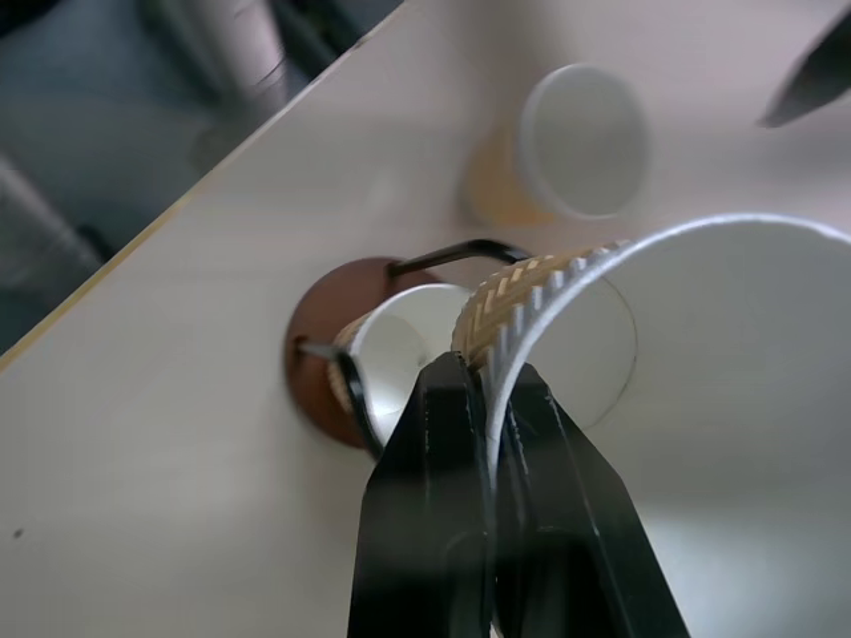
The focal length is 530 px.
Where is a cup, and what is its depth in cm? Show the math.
Position in the image: (539, 162)
Edges: (548, 74), (559, 215)
Span in the image = √((559 - 548)² + (215 - 74)²) = 141 px
True span ≈ 6.3 cm
Distance = focal length · true span / span in the image = 530 · 6.3 / 141 = 23.7 cm
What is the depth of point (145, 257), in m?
0.25
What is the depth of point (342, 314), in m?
0.28
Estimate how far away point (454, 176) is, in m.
0.31
